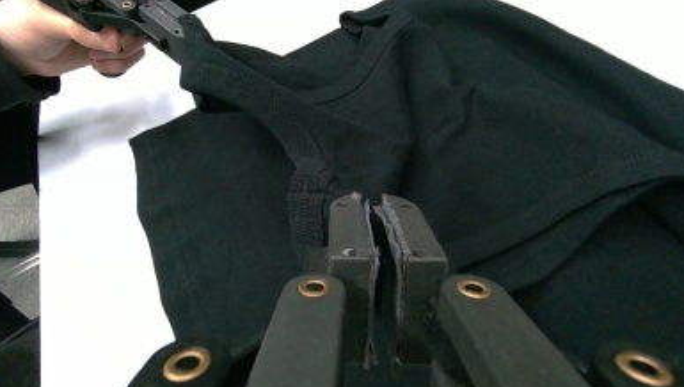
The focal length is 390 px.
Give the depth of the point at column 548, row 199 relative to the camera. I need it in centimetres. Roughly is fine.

The point at column 548, row 199 sits 21 centimetres from the camera.

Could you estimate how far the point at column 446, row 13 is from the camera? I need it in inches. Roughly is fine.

Measured from the camera, the point at column 446, row 13 is 13 inches away.

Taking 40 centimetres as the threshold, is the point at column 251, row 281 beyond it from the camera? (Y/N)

N

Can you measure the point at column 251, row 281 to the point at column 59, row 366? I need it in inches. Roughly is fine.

distance from the point at column 251, row 281 to the point at column 59, row 366 is roughly 5 inches

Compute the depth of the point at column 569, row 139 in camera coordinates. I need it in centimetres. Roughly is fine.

From the viewpoint of this photo, the point at column 569, row 139 is 23 centimetres away.

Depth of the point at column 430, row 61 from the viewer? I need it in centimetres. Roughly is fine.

From the viewpoint of this photo, the point at column 430, row 61 is 28 centimetres away.

